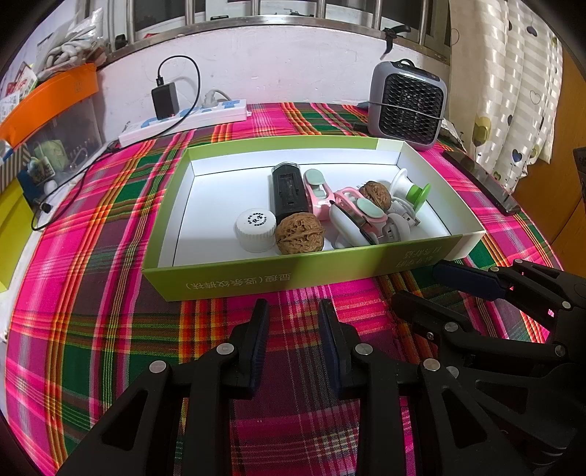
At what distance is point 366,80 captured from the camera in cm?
40.1

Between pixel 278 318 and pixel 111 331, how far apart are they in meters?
0.12

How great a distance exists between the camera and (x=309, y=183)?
17.1 centimetres

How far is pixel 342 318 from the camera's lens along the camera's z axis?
0.411ft

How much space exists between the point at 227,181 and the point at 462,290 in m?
0.22

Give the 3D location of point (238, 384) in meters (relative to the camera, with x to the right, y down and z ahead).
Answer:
(-0.019, 0.046, 0.064)

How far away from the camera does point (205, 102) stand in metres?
0.32

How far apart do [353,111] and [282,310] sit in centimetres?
45.9

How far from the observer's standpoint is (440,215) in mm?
182

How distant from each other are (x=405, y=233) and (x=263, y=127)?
0.26 m

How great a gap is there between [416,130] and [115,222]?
39.2 cm

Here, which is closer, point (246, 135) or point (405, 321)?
point (405, 321)

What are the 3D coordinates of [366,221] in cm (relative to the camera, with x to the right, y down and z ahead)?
(5.0, -1.8, 14.9)

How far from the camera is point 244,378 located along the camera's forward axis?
6.7 cm

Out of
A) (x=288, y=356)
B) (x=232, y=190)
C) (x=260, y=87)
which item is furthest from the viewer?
(x=260, y=87)

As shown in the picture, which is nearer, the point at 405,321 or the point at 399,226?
the point at 405,321

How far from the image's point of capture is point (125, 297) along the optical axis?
0.12 m

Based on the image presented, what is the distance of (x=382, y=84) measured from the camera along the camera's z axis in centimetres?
22.8

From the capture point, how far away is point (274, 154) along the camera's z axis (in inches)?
8.29

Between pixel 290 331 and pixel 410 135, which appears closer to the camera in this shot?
pixel 290 331

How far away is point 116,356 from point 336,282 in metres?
0.15

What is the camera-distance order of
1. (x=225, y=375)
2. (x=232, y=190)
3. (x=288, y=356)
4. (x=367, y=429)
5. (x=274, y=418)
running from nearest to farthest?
(x=367, y=429) → (x=225, y=375) → (x=274, y=418) → (x=288, y=356) → (x=232, y=190)

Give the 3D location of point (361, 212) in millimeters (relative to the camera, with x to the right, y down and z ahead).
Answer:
(48, -25, 152)
